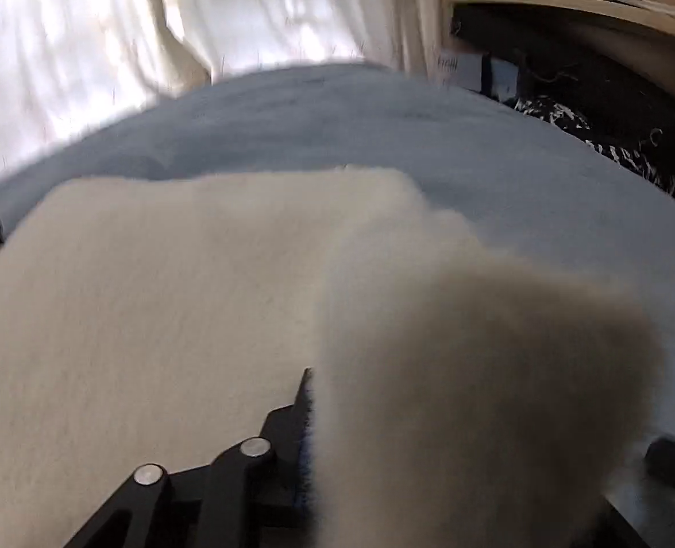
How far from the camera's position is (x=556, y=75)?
24.41 inches

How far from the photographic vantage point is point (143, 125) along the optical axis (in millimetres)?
673

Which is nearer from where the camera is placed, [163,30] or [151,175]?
[151,175]

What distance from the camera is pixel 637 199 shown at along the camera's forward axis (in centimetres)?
29.1

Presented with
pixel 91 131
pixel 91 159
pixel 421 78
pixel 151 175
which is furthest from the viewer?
pixel 91 131

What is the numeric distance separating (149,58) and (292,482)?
1129 millimetres

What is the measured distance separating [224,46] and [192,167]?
2.416ft

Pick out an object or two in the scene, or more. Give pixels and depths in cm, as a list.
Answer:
- blue bed (531, 205): 28.5 cm

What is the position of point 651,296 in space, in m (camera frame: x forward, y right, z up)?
(0.187, 0.230, -0.012)

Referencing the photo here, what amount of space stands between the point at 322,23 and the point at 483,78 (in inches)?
21.37

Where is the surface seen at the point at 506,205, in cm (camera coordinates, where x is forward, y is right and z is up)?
(28.8, 14.9, 6.3)

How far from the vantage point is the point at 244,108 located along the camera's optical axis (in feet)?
1.974

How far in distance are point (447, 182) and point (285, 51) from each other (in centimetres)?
93.8

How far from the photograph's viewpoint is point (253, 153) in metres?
0.421

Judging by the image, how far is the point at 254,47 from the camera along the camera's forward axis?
36.30 inches

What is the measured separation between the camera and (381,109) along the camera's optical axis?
1.670 ft

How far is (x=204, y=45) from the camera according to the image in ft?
2.772

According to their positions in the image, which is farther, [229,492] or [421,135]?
[421,135]
